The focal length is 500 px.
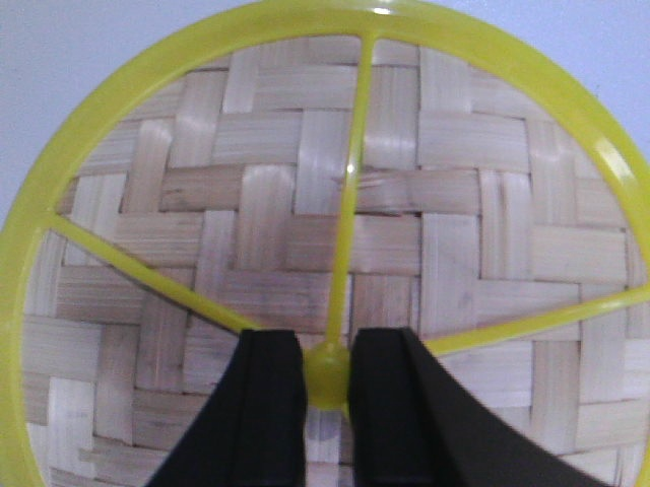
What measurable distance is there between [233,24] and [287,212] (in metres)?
0.063

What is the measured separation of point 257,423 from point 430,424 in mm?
28

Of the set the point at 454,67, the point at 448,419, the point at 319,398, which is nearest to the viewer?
the point at 448,419

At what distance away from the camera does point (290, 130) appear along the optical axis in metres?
0.145

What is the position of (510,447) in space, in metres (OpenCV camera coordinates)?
(0.027, 0.031, 0.073)

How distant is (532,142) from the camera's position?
0.147 m

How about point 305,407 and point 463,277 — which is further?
point 463,277

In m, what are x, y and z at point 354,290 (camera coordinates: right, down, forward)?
(0.009, 0.016, 0.134)

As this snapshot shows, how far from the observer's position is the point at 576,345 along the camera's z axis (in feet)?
0.445

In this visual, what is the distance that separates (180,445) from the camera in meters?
0.077

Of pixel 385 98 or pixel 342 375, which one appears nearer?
pixel 342 375

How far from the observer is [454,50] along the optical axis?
154 mm

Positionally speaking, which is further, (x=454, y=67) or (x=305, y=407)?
(x=454, y=67)

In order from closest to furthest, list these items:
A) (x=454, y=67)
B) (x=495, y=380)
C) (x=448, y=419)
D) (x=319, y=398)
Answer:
1. (x=448, y=419)
2. (x=319, y=398)
3. (x=495, y=380)
4. (x=454, y=67)

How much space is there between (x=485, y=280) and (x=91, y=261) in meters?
0.110

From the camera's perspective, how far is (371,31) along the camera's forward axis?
0.504ft

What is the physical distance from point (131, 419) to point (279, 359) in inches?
2.33

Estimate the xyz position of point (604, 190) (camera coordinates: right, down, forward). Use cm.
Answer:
(8.2, -1.2, 14.7)

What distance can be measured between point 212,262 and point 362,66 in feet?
0.239

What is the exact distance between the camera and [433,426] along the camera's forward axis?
0.080m

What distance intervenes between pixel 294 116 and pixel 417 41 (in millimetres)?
46

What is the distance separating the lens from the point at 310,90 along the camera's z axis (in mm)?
149

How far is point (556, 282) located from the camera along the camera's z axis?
5.42 inches
